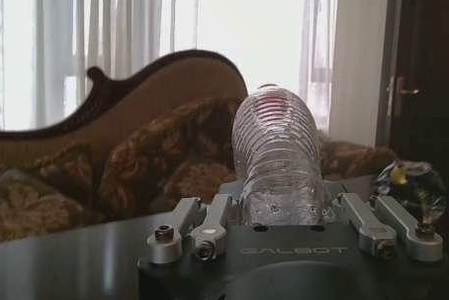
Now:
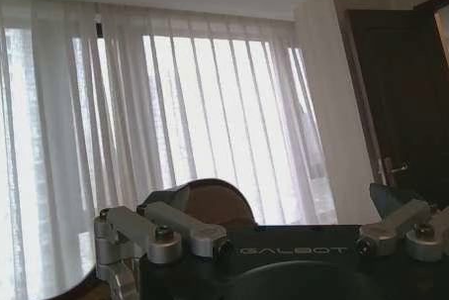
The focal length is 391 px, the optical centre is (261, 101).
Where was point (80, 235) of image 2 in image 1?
[66, 78]
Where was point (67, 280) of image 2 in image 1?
[47, 119]
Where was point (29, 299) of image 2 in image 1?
[6, 127]
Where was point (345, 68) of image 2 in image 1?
out of view
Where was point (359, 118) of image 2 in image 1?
[384, 29]
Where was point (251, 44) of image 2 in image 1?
out of view
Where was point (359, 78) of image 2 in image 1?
out of view
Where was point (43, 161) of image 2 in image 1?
out of view
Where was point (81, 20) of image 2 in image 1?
out of view
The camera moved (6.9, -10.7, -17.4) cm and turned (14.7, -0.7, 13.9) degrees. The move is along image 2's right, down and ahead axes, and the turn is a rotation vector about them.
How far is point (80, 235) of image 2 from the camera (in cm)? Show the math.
Match in image 1: (66, 78)
Lens distortion: small
Without the rotation = (66, 78) rotated by (-14.7, 0.7, -13.9) degrees = (78, 227)
Shift in y = 227 − 235 = -8 px, too small to triangulate
Estimated depth ≈ 223.8 cm
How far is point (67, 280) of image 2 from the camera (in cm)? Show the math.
Match in image 1: (47, 119)
Lens distortion: small
Without the rotation = (47, 119) rotated by (-14.7, 0.7, -13.9) degrees = (63, 276)
Shift in x = 63 − 67 = -4 px, too small to triangulate
Estimated depth ≈ 214.0 cm
